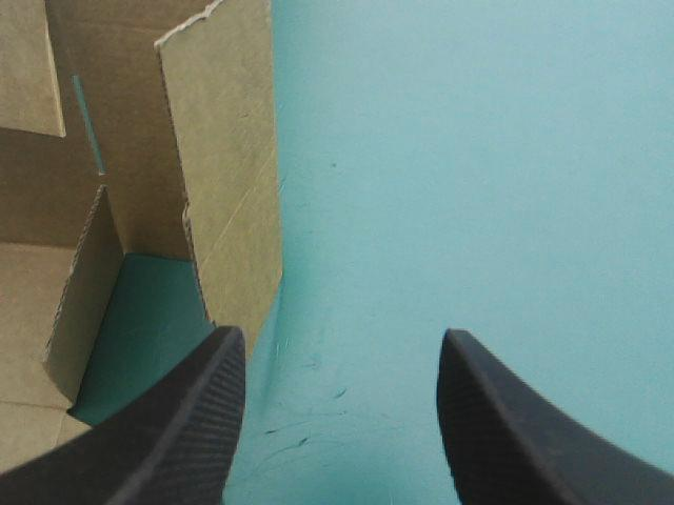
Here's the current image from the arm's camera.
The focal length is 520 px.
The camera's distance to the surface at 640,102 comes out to 16 in.
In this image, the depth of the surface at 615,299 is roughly 13 in.
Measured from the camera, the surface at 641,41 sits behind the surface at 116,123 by 6 in.
